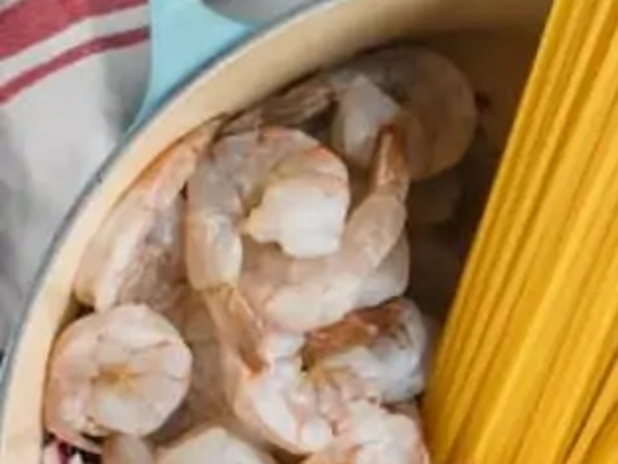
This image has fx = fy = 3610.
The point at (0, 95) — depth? 91.6 centimetres.
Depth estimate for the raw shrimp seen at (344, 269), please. 91.2 centimetres.
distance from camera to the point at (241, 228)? 90.4 centimetres.
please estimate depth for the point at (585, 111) 86.5 centimetres.
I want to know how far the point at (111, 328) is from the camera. 89.4 centimetres.
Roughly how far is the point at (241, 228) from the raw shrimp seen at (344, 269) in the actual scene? 2.8 centimetres.
